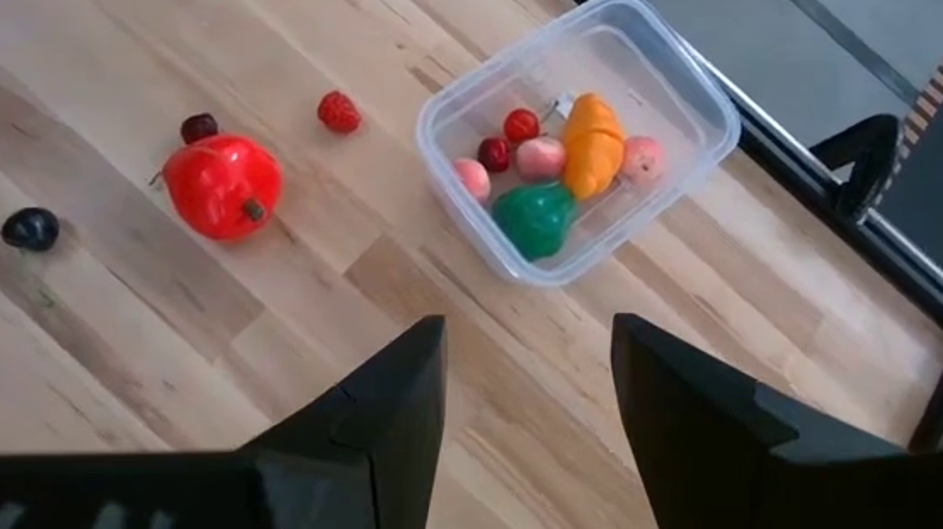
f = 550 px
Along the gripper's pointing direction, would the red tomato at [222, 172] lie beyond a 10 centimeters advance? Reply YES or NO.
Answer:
YES
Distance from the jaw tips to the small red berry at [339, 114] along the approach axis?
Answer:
about 10.2 inches
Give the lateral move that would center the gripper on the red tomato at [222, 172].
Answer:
5.9 inches left
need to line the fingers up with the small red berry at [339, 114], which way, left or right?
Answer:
left
